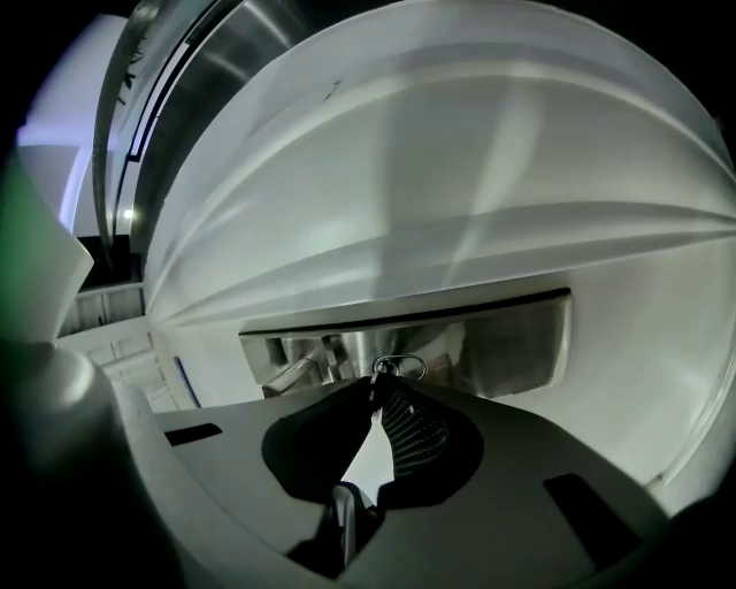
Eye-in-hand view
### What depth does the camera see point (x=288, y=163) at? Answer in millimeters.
75 mm.

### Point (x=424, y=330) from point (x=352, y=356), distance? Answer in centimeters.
5.9 cm.

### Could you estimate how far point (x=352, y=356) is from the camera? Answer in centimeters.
12.9 cm.

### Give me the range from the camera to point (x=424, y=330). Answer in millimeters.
108 mm.

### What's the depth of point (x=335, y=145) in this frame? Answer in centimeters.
6.8 cm.

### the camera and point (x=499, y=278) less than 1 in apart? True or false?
False.

